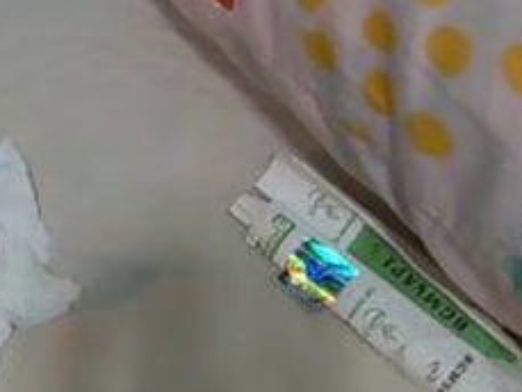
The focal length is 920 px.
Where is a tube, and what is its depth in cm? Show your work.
Pixel: (402, 304)
Edge pixels: (376, 351), (435, 281)
Span in pixels = sqrt((435 - 376)^2 + (351 - 281)^2) = 92 px
Physical span ≈ 3.3 cm
Depth = focal length * physical span / span in pixels = 920 * 3.3 / 92 = 33.0 cm
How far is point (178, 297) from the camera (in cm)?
35.5
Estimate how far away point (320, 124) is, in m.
0.328
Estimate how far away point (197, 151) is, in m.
0.381
